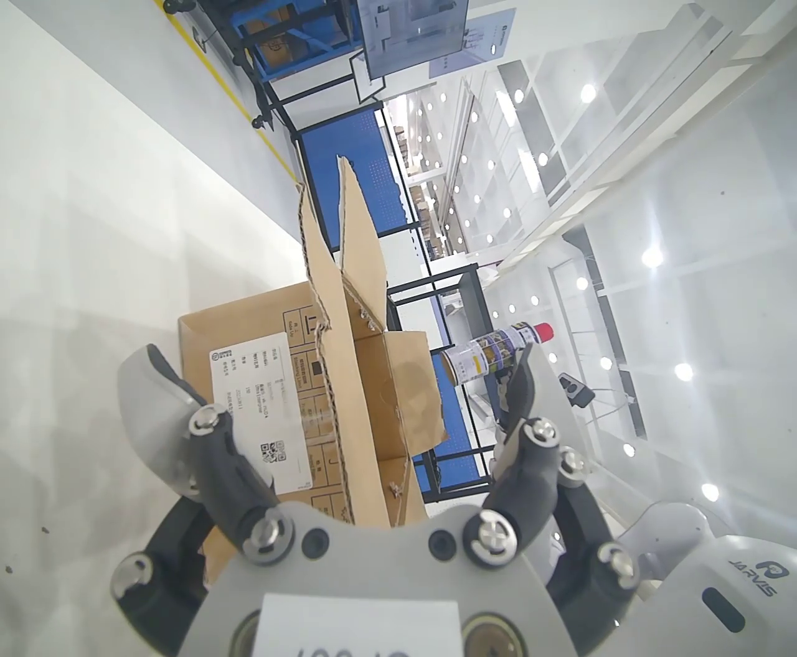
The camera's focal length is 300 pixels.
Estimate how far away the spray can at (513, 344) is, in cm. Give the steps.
Actual size ≈ 20.5 cm
Endpoints: (445, 369), (553, 331)
Size in pixels = √((553 - 445)² + (369 - 331)²) = 114 px
Distance from the camera = focal length · actual size / size in pixels = 300 · 20.5 / 114 = 53.9 cm
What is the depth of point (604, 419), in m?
5.054
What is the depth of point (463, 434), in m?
3.073
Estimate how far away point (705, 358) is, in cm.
341.3
